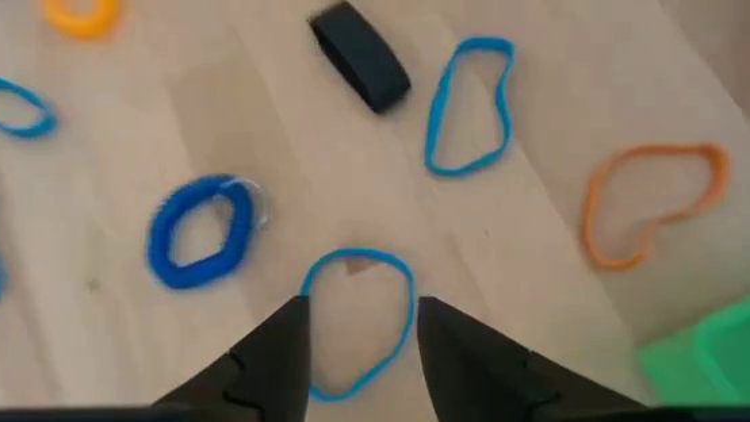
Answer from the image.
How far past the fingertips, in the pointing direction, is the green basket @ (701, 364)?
about 0.6cm
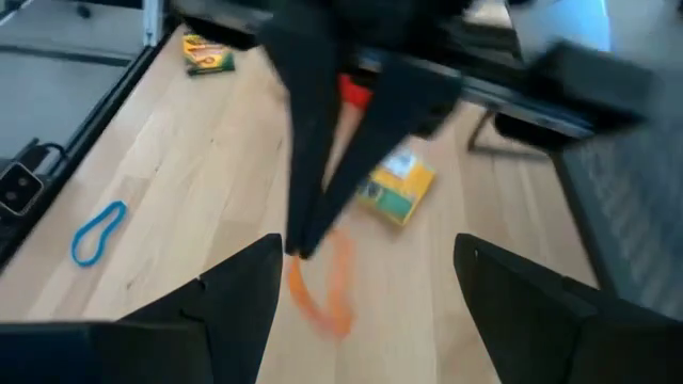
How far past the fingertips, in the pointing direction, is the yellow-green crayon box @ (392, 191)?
about 29.0cm
